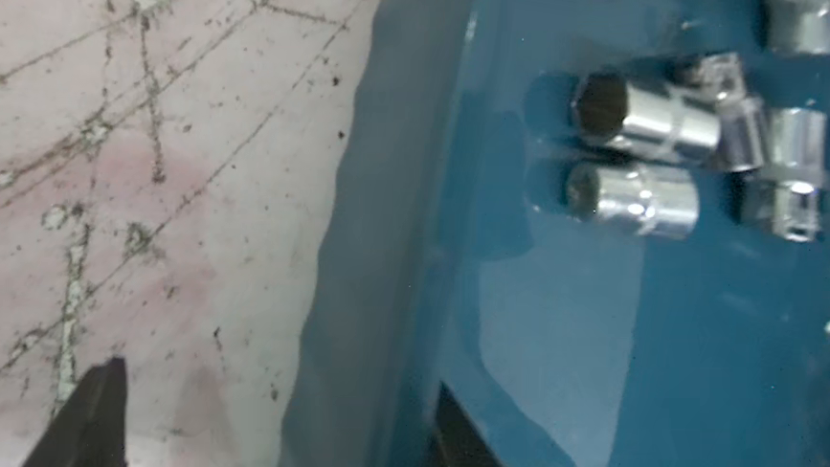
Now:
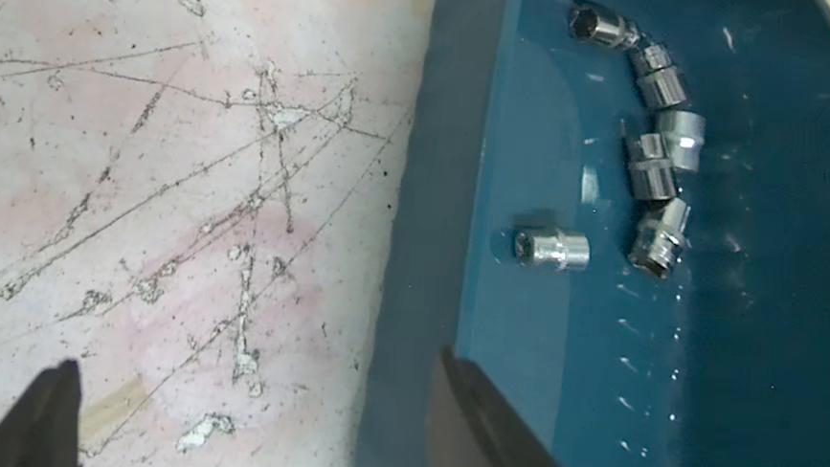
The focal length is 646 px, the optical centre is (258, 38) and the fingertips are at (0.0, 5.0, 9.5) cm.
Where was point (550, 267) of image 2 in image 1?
[624, 227]
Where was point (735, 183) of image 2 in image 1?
out of view
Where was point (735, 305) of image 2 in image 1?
out of view
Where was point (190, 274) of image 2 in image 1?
out of view
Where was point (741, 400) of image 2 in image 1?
out of view
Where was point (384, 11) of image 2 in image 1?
out of view
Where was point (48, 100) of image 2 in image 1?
out of view
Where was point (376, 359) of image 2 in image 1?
[299, 385]
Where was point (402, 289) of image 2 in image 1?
[331, 279]
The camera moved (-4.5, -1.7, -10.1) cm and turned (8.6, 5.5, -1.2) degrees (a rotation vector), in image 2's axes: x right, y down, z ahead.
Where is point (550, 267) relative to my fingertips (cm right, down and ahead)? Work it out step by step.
In image 1: (624, 227)
Lens distortion: small, but non-square pixels can throw off triangulation
Depth by eye ≈ 24.8 cm
Right of the camera ≈ 11.2 cm
Down from the camera ≈ 8.2 cm
Offset = (right, down, depth) - fingertips = (11.2, 8.2, 24.8) - (0.0, 5.0, 9.5) = (11.2, 3.2, 15.3) cm
Between the fingers? no
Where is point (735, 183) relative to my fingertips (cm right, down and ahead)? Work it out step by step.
In image 1: out of view, so can't triangulate
Depth by eye ≈ 27.3 cm
Right of the camera ≈ 20.2 cm
Down from the camera ≈ 5.7 cm
Offset = (right, down, depth) - fingertips = (20.2, 5.7, 27.3) - (0.0, 5.0, 9.5) = (20.2, 0.7, 17.8) cm
Between the fingers? no
